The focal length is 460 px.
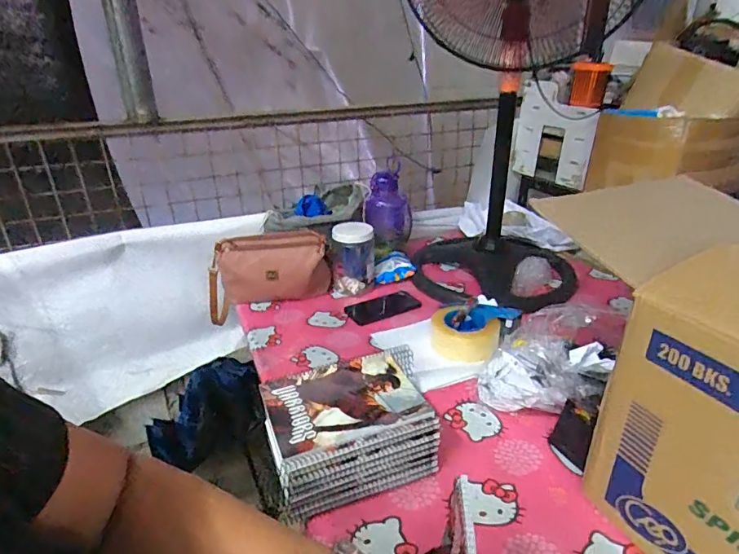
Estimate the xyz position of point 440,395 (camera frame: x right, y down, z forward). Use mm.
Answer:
(118, 198, 764)

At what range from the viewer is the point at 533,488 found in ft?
1.939

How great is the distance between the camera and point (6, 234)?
94.3cm

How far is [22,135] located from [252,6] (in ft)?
3.238

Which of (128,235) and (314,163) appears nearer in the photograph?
(128,235)

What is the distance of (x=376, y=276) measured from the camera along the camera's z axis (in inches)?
44.07

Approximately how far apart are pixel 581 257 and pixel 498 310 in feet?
1.732

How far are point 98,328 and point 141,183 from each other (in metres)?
0.358

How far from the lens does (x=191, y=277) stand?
3.745ft

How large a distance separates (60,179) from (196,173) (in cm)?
27.1

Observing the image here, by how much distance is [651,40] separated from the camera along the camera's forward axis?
125.8 centimetres

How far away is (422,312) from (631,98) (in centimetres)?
74.4

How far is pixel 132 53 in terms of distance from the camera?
87.1 centimetres

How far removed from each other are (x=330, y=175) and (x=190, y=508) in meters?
1.047

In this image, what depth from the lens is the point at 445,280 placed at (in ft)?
3.965

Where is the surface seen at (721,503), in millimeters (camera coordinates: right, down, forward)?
(321, 207, 418)

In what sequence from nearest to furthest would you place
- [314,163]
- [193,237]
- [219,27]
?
1. [193,237]
2. [314,163]
3. [219,27]

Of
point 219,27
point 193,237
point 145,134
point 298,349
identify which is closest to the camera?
point 298,349

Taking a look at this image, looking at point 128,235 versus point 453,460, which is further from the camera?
point 128,235

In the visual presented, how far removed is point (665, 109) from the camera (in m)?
0.984

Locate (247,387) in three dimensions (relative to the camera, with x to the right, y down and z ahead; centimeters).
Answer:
(-31.6, 28.6, 118.6)

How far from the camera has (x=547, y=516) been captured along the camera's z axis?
0.551 m
